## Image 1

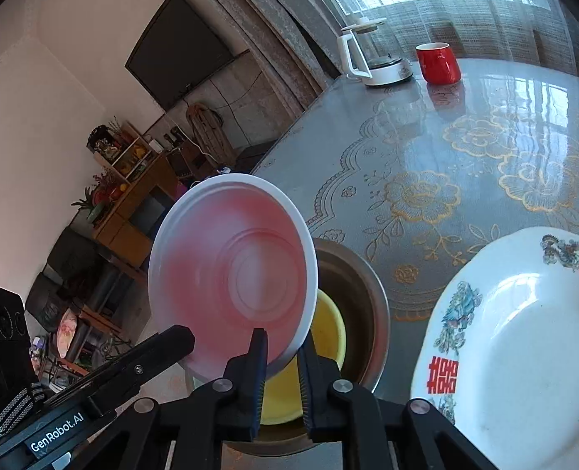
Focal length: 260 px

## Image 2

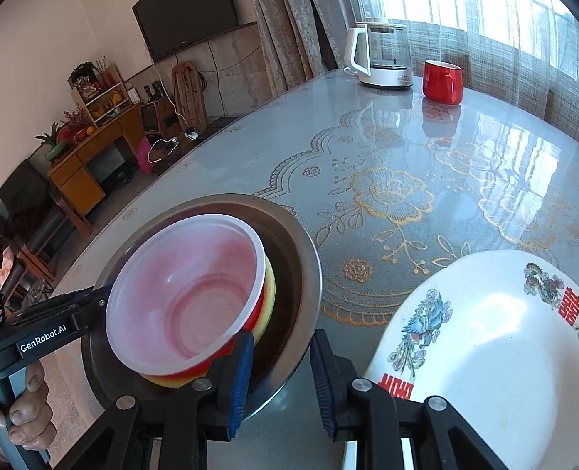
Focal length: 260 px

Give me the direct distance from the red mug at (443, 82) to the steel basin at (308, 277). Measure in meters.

0.50 meters

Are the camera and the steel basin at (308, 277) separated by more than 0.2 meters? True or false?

false

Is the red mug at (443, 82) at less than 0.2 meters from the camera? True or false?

false

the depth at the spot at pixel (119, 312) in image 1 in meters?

2.31 meters

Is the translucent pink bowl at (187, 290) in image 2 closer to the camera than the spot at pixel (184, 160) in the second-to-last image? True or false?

true

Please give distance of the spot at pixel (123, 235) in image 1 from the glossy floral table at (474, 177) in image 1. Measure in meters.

2.72 meters

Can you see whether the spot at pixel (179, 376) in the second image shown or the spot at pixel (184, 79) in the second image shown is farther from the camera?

the spot at pixel (184, 79) in the second image shown

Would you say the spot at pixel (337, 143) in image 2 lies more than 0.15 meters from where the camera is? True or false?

true

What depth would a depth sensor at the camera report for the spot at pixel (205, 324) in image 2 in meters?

0.16 meters

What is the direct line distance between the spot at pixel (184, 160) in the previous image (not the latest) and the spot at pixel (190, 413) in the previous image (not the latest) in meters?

2.29 meters

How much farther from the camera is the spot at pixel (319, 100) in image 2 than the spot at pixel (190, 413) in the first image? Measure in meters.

0.42 meters

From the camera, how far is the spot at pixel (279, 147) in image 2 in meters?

0.35 meters

